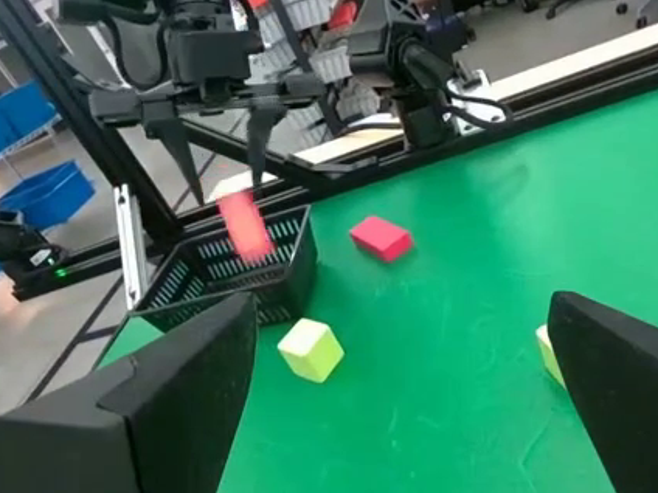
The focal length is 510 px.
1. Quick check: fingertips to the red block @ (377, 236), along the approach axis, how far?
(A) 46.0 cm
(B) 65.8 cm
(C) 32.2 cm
C
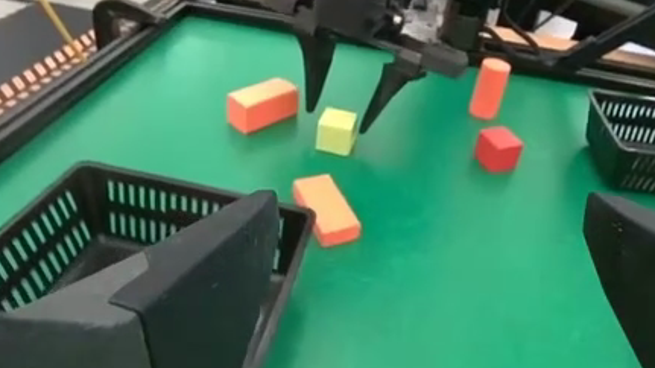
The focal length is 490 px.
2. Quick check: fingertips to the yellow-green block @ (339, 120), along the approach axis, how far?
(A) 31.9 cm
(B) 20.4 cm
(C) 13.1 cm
A
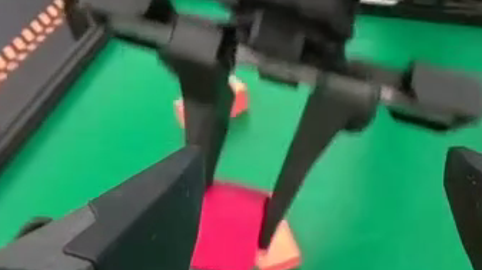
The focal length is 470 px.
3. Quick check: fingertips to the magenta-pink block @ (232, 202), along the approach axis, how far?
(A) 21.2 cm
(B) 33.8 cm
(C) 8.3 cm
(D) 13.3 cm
C
